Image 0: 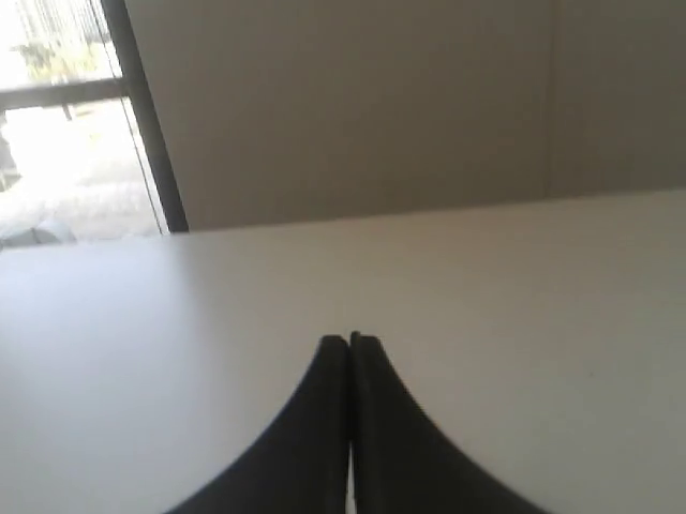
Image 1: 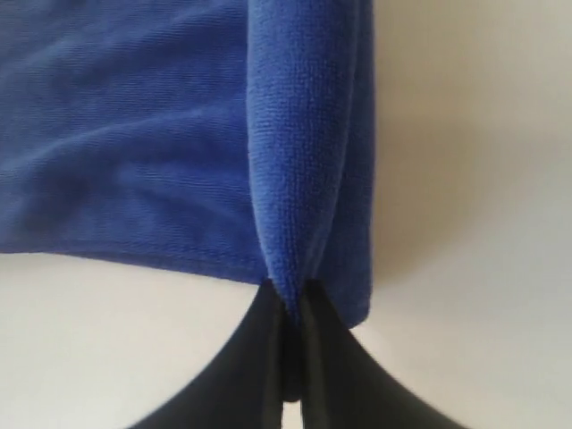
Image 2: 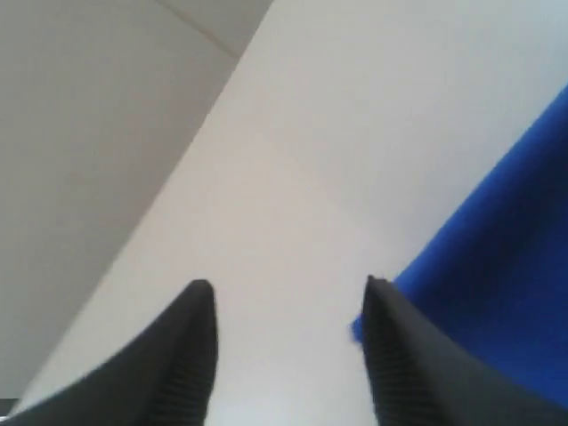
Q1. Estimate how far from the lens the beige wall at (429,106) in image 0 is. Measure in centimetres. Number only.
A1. 77.2

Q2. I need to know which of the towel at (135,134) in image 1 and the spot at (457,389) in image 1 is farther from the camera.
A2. towel at (135,134) in image 1

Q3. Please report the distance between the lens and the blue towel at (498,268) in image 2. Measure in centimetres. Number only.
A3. 20.2

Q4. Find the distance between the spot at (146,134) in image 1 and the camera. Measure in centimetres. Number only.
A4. 21.2

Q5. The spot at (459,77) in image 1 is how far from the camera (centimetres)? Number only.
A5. 18.8

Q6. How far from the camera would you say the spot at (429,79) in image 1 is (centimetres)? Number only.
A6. 19.1

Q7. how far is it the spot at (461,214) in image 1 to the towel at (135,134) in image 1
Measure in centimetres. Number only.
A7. 15.3

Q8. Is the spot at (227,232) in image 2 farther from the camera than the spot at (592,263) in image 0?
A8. no

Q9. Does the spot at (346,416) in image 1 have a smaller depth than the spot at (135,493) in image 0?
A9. yes

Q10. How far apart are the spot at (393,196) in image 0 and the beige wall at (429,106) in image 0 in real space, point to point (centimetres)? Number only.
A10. 14.6

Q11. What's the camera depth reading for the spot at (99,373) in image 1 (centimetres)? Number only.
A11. 21.1

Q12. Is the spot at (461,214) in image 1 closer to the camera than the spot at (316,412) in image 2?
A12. yes

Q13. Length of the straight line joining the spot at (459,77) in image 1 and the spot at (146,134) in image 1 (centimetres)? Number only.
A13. 14.4

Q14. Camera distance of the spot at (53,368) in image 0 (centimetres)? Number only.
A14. 46.3

